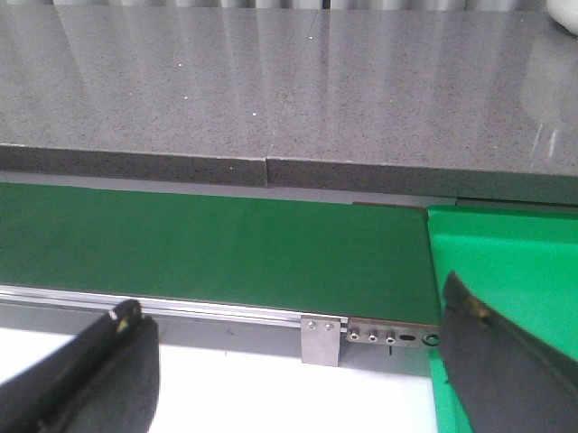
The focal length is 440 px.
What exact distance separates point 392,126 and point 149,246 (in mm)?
333

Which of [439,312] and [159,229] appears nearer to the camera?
[439,312]

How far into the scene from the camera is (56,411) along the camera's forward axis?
0.07 meters

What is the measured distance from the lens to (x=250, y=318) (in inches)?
15.11

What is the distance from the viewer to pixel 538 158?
50.1 cm

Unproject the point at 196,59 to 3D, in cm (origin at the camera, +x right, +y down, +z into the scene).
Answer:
(-15.7, -25.7, 78.4)

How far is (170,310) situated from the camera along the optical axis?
393 millimetres

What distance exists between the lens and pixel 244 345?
434mm

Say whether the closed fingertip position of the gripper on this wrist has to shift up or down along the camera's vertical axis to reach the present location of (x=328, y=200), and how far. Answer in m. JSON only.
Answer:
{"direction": "up", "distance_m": 0.039}

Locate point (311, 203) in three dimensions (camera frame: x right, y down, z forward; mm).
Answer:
(27, -3, 484)

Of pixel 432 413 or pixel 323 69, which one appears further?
pixel 323 69

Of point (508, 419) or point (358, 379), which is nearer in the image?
point (508, 419)

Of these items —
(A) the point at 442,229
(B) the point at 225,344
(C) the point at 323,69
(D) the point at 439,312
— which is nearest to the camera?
(D) the point at 439,312

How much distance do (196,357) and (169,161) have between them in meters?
0.23

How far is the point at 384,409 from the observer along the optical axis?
14.94 inches

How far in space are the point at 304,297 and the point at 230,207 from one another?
0.15 meters

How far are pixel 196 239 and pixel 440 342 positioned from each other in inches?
13.96

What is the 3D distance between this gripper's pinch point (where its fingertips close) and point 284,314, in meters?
0.27

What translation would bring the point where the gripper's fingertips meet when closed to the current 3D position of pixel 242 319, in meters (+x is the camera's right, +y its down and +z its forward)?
(-0.041, 0.067, 0.269)

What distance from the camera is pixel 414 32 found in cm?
87.5

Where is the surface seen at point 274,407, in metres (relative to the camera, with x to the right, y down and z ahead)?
(-0.010, 0.173, 0.385)

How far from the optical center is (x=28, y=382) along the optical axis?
7.6 cm

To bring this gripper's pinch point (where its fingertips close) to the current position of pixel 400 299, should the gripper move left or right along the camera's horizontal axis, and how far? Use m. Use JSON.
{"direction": "right", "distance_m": 0.095}

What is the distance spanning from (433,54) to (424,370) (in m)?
0.56

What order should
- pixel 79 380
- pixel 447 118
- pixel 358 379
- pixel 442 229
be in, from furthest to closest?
pixel 447 118 > pixel 442 229 > pixel 358 379 > pixel 79 380

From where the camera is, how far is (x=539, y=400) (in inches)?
2.89

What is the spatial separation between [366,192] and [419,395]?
0.752ft
